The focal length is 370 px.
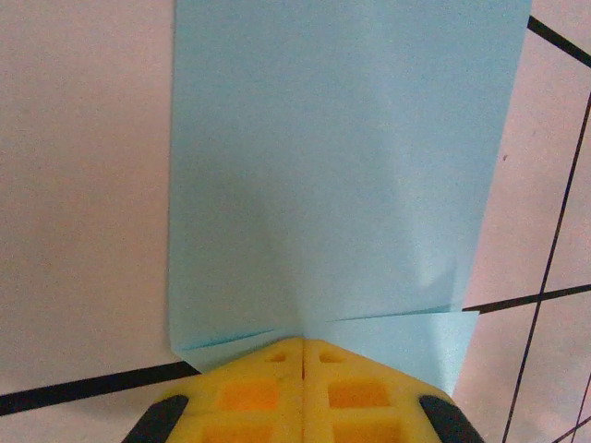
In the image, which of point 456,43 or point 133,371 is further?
point 456,43

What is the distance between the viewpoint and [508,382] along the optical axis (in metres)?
0.17

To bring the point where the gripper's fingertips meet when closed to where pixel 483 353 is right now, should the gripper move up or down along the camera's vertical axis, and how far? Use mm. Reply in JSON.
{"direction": "down", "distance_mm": 19}

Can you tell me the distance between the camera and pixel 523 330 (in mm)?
164

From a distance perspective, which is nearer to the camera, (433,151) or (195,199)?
(195,199)

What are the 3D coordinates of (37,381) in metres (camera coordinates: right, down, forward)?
(-0.045, 0.028, 0.063)

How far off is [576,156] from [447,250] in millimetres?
88

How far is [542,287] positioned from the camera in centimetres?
16.5

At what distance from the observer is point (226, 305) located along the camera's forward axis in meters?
0.08

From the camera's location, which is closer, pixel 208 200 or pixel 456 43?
pixel 208 200

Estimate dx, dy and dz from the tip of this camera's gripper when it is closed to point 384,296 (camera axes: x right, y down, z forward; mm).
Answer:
(25, -13, 14)

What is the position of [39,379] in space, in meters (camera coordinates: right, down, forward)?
(-0.045, 0.027, 0.063)

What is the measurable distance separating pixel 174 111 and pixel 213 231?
2.4 cm

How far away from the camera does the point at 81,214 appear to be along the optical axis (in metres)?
0.06

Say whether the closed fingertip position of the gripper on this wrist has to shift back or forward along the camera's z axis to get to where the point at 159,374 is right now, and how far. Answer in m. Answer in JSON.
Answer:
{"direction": "back", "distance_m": 0.019}

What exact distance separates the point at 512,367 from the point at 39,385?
18.2 centimetres

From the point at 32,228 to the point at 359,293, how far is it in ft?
0.25

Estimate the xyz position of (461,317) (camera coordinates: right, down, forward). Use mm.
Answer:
(61, 34, 132)

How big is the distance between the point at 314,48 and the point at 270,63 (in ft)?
0.04

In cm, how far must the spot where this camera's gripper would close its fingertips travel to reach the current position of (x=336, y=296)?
1.8

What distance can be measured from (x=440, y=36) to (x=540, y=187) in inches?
3.29

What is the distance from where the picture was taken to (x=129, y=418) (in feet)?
0.24

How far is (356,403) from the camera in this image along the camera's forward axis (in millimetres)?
72

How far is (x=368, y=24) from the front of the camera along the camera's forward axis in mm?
84

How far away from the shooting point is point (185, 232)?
2.82 inches
